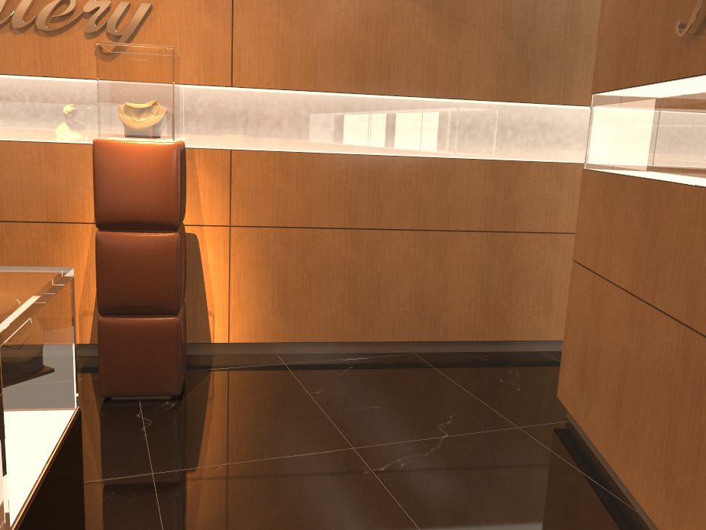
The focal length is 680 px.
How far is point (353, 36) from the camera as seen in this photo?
177 inches

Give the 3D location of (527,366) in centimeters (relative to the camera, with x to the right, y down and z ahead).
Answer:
(125, 73, 490)

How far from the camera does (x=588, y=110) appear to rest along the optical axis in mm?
4905

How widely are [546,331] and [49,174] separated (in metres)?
3.70

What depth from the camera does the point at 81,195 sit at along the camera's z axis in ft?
14.4

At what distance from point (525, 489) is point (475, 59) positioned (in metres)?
2.89

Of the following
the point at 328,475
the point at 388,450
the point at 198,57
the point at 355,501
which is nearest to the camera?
the point at 355,501

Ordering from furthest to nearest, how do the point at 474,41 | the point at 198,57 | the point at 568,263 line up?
the point at 568,263 → the point at 474,41 → the point at 198,57

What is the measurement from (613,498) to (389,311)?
216cm

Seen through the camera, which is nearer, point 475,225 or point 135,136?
point 135,136

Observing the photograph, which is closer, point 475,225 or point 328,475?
point 328,475

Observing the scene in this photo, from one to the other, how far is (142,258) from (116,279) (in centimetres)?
19

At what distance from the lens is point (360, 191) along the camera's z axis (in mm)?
4718

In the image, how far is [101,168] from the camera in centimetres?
361

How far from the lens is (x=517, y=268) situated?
16.5ft

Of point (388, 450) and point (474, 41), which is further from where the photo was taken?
point (474, 41)

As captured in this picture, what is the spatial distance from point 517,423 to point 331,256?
67.2 inches

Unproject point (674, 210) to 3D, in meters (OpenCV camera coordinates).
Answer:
(1.27, -0.21, 2.70)

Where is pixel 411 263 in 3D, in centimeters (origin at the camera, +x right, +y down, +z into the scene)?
(42, -1, 488)

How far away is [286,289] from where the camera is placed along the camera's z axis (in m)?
4.76

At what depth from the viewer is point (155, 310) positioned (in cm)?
382

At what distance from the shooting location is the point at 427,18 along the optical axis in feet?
15.0

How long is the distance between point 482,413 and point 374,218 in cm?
156
